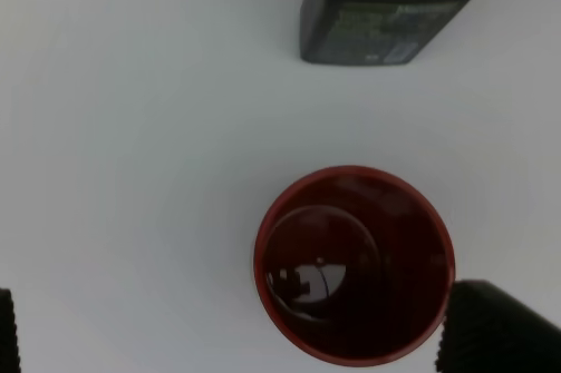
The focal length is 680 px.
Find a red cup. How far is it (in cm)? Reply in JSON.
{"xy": [354, 255], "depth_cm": 36.9}
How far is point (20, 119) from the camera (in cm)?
38.7
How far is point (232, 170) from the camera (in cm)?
38.1
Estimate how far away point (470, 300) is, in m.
0.103
